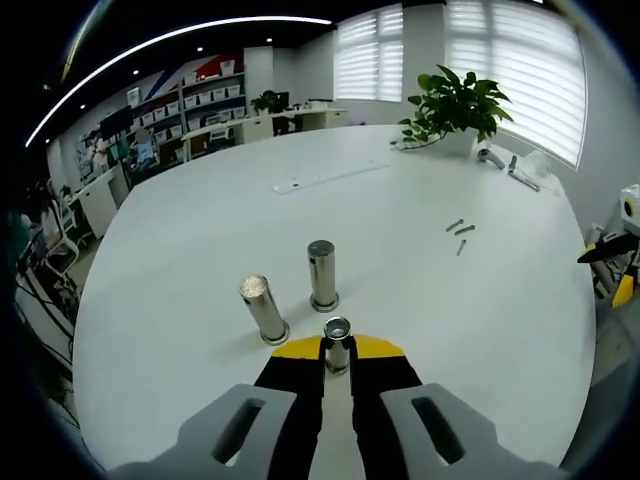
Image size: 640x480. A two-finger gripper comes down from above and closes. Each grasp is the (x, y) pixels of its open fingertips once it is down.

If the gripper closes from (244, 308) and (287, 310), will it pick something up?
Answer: Yes

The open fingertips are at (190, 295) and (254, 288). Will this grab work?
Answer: No

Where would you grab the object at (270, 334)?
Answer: [[239, 323], [290, 300]]

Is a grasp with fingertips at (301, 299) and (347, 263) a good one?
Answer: Yes

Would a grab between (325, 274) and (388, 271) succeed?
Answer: No

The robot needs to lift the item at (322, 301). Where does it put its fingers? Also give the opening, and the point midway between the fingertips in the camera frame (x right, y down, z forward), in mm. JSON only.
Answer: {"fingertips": [[289, 278], [355, 276]], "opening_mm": 53, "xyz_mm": [-10, 26, 169]}

